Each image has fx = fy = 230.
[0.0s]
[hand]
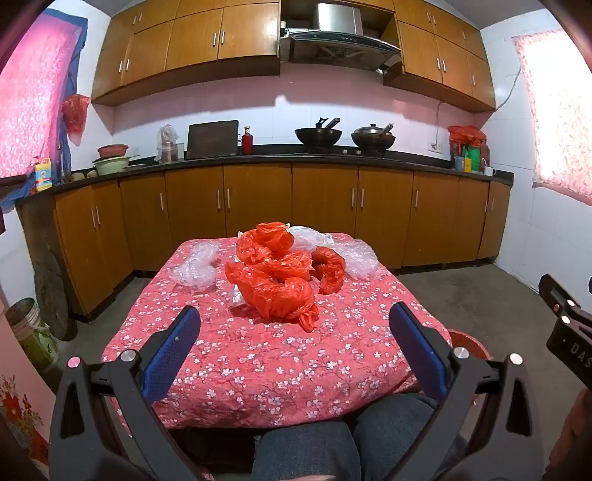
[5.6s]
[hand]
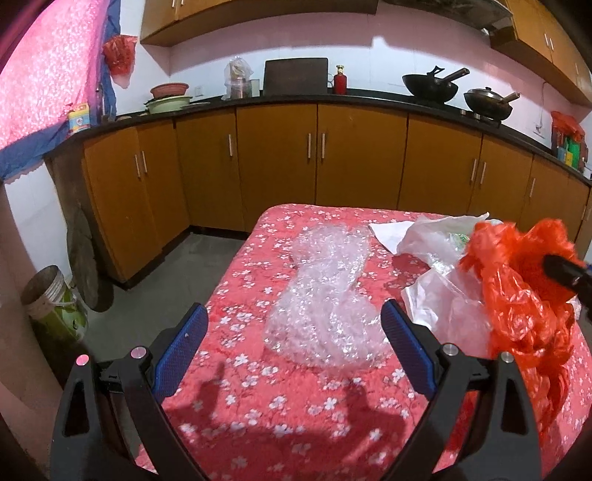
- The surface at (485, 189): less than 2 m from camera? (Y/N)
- Y.
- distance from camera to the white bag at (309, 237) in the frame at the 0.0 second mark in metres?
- Roughly 0.446 m.
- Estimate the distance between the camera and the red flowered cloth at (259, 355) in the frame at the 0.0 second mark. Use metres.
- Roughly 0.269 m.
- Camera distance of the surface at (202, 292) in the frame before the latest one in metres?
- Roughly 0.409 m.
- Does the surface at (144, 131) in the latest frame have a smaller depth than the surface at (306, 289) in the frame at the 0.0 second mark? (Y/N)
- N.
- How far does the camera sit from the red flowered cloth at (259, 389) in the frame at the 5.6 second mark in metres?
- Roughly 0.144 m.
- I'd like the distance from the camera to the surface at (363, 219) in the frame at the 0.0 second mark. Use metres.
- Roughly 1.302 m.
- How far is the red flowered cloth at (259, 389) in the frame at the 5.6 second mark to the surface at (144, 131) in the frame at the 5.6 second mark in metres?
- Roughly 1.118 m.
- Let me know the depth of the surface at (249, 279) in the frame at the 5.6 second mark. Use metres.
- Roughly 0.256 m.
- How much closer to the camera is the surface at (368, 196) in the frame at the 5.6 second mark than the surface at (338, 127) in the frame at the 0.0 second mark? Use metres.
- 0.665 m.
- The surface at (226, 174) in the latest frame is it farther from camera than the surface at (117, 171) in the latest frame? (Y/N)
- Y.
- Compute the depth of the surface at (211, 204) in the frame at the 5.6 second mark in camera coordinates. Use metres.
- Roughly 1.172 m.
